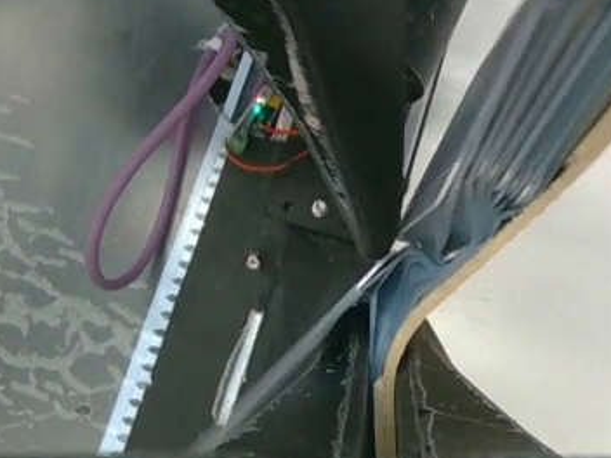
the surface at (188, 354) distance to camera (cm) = 47
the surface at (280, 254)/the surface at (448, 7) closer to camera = surface at (448, 7)
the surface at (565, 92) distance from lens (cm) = 11
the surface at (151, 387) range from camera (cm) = 46
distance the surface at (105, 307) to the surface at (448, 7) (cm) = 27
